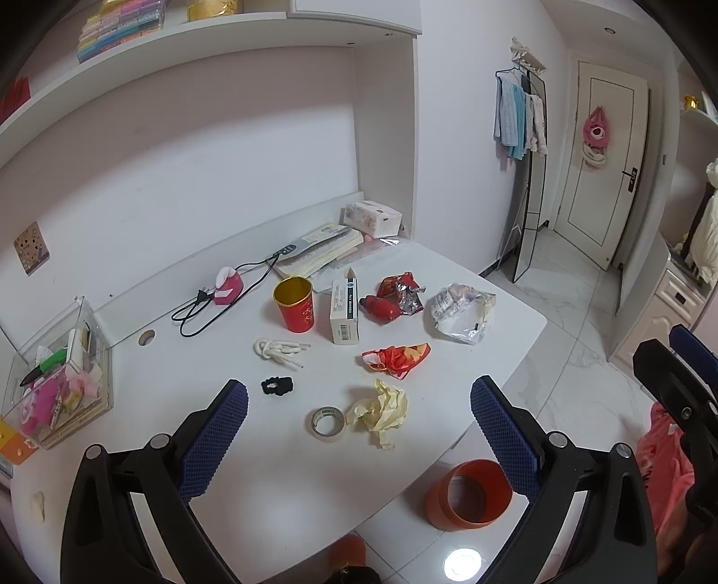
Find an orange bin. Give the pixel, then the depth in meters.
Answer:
[467,494], 0.772 meters

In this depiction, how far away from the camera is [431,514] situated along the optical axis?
0.68 m

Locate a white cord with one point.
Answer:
(274, 351)

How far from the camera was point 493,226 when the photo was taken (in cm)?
147.2

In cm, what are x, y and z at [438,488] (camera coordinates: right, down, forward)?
(24.6, 54.2, 68.0)

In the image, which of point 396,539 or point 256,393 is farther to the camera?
point 396,539

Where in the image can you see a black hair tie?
[277,387]

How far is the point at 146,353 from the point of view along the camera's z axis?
443mm

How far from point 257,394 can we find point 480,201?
1334 mm

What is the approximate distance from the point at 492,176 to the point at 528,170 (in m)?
0.29

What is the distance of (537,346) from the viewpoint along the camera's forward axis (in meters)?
1.28

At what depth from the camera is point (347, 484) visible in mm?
285

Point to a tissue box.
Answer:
[373,218]

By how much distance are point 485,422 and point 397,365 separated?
302 mm

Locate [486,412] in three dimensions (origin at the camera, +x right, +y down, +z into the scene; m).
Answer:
(0.049, 0.039, 0.091)

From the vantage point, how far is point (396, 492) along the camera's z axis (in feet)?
0.90

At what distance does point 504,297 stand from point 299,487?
50.6 centimetres

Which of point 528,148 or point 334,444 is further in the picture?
point 528,148

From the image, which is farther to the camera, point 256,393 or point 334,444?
point 256,393

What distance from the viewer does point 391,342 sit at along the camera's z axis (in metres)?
0.45

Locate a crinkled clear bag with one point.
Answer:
[462, 312]

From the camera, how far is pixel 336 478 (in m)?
0.29

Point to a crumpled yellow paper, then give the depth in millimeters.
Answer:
[382, 411], 304 millimeters
